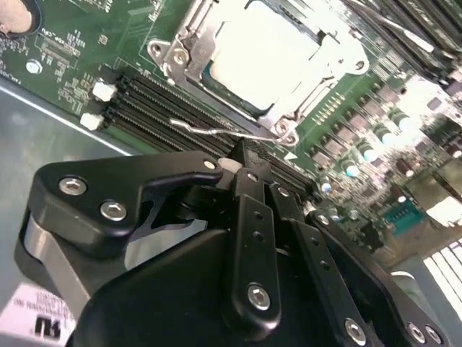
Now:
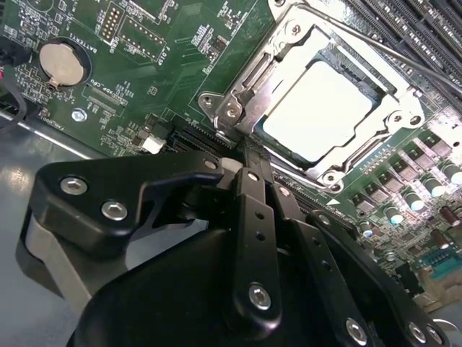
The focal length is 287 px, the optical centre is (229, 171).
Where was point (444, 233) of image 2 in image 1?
[402, 187]
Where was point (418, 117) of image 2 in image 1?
[362, 62]
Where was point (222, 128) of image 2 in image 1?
[172, 76]
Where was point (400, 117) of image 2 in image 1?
[343, 61]
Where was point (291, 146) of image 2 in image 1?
[240, 93]
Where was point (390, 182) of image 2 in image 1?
[342, 131]
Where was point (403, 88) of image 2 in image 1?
[343, 30]
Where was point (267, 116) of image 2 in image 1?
[213, 60]
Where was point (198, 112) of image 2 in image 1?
[148, 61]
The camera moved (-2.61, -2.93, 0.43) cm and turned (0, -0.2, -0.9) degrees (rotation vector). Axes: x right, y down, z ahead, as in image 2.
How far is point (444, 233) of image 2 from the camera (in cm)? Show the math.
Match in image 1: (402, 187)
Lens distortion: small
Corrected for the turn = (402, 187) rotated by (0, 0.2, 0.9) degrees = (403, 190)
Shift in y = 190 - 233 = -43 px
Pixels from centre = 190 - 171 = 19 px
Depth = (focal length * move down - pixels from centre * move ahead) / shift = (287 * (-2.93) - 19 * 0.43) / (-43) = (-840.91 - 8.17) / (-43) = -849.08 / (-43) = 19.7 cm
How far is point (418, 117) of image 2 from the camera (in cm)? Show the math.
Match in image 1: (362, 62)
Lens distortion: small
Corrected for the turn = (362, 62) rotated by (0, 0.2, 0.9) degrees = (365, 64)
Shift in x = 365 - 418 = -53 px
Pixels from centre = 365 - 229 = 136 px
Depth = (focal length * move right - pixels from centre * move ahead) / shift = (287 * (-2.61) - 136 * 0.43) / (-53) = (-749.07 - 58.48) / (-53) = -807.55 / (-53) = 15.2 cm
